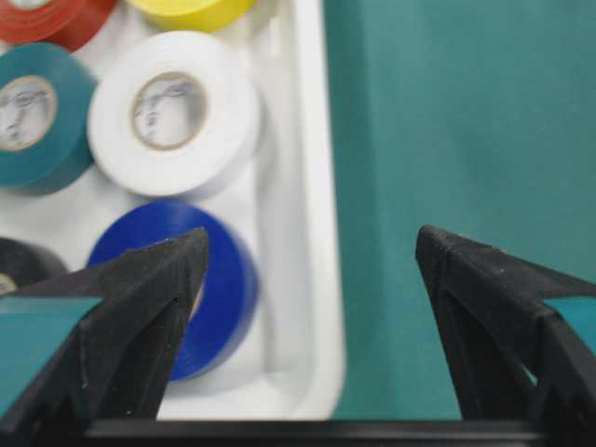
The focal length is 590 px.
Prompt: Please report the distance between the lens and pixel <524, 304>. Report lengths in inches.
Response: 3.9 in

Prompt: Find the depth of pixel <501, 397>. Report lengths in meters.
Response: 0.123 m

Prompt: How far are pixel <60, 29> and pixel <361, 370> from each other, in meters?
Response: 0.215 m

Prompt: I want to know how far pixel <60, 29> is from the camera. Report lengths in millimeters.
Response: 290 mm

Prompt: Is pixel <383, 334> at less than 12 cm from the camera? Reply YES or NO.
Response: NO

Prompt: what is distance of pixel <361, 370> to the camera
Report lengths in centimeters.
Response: 24.1 cm

